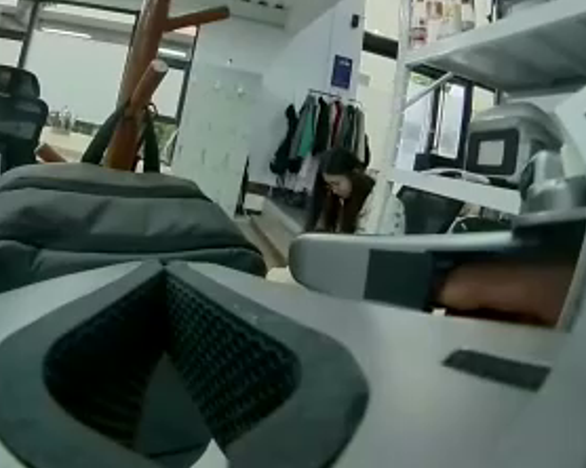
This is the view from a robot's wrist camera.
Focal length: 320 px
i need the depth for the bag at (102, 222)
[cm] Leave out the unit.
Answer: 21.2
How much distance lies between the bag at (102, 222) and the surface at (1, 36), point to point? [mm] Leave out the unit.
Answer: 4888
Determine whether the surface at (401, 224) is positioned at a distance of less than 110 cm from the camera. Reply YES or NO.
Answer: NO.
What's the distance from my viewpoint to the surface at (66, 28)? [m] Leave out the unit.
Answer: 2.831
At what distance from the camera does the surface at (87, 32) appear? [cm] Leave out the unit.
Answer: 297.2
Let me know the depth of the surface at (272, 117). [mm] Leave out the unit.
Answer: 4046
